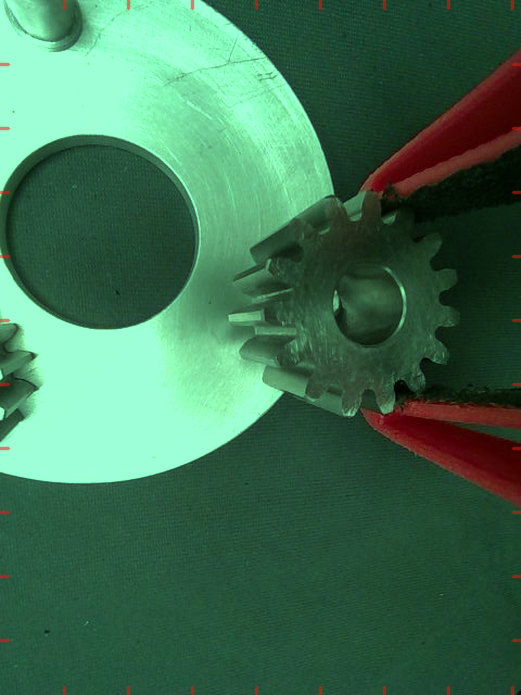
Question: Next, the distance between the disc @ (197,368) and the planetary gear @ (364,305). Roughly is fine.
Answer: 0.05 m

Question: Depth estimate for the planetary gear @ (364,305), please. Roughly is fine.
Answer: 0.08 m

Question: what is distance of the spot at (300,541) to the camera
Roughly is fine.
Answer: 0.14 m

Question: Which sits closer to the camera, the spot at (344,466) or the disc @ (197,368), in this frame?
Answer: the disc @ (197,368)

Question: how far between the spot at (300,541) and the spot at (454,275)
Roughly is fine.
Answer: 0.10 m

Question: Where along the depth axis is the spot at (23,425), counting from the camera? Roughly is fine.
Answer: 0.11 m

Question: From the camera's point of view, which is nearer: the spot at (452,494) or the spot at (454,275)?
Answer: the spot at (454,275)

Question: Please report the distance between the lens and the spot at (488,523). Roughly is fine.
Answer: 0.16 m

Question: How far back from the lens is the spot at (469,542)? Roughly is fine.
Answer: 0.16 m

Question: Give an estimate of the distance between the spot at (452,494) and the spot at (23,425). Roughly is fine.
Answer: 0.15 m

